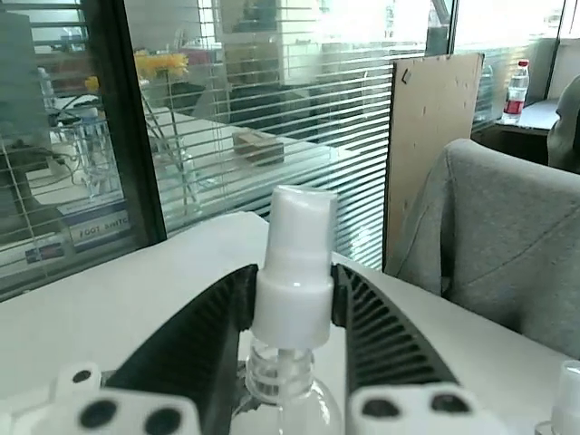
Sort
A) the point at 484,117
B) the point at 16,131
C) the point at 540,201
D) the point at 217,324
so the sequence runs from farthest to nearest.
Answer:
the point at 484,117 → the point at 16,131 → the point at 540,201 → the point at 217,324

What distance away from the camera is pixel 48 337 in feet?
1.649

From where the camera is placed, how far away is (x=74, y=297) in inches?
22.85

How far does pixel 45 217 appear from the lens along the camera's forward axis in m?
0.636

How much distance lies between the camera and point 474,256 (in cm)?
48.0

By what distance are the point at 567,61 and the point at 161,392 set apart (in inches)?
89.87

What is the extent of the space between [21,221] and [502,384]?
67.4cm

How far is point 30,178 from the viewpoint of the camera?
23.86 inches

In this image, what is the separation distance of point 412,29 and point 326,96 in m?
0.338

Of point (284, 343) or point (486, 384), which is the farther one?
point (486, 384)

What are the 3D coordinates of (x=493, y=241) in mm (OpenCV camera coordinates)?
(217, 26, 455)

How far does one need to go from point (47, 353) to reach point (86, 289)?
132 millimetres

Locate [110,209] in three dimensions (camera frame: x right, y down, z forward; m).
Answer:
(-0.321, -0.013, 0.699)

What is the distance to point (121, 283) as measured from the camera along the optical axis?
2.001ft

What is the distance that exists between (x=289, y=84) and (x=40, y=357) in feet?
2.203

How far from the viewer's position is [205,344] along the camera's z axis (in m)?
0.091

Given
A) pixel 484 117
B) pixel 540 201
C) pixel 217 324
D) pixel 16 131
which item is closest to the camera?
pixel 217 324

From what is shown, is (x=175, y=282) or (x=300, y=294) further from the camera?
(x=175, y=282)

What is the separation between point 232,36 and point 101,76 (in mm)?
250

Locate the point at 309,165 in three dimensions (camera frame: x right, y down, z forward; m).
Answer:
(0.028, -0.129, 1.004)

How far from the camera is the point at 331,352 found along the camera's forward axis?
466mm

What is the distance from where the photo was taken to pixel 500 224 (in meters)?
0.443

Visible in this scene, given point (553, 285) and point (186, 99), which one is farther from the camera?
point (186, 99)
